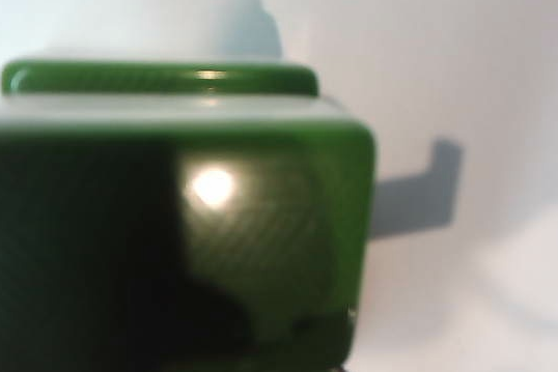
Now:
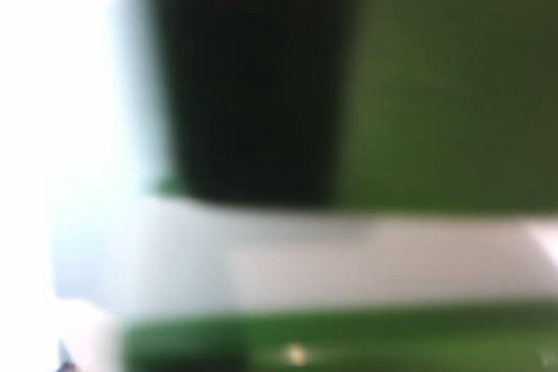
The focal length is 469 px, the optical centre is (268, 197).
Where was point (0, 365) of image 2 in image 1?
out of view
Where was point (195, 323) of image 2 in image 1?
out of view
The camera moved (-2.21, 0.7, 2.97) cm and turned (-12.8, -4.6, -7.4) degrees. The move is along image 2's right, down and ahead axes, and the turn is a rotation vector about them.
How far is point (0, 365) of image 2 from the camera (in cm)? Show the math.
In image 1: out of view, so can't triangulate
Estimated depth ≈ 9.8 cm
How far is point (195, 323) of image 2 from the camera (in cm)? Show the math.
In image 1: out of view, so can't triangulate
Estimated depth ≈ 9.7 cm
